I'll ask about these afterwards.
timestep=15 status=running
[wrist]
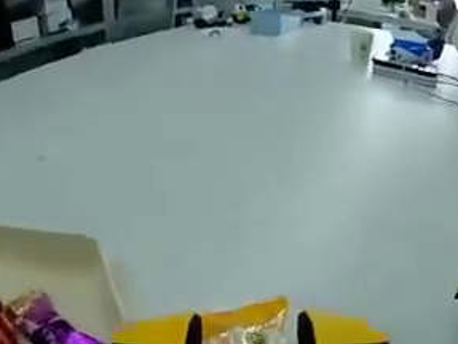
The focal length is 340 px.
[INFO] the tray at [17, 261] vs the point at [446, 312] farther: The tray at [17, 261].
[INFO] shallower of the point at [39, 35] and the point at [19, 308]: The point at [19, 308].
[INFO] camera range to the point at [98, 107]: 55.4cm.
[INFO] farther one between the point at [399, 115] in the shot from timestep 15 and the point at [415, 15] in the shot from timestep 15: The point at [415, 15] in the shot from timestep 15.
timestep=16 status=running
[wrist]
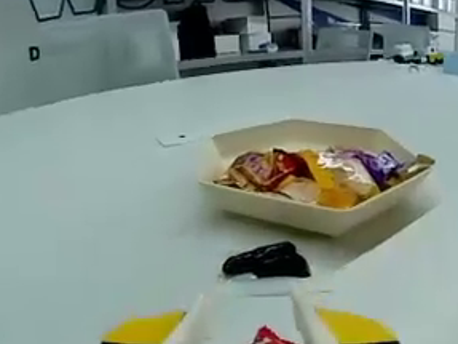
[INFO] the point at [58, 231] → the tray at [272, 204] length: 18.4cm.
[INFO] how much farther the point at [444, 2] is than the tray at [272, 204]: 315.1cm.
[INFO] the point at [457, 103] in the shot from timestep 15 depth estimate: 57.8cm.
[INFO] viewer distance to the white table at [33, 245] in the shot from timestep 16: 24.4cm.
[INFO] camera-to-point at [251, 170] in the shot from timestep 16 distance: 27.1cm.
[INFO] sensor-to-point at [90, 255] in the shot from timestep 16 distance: 23.2cm.
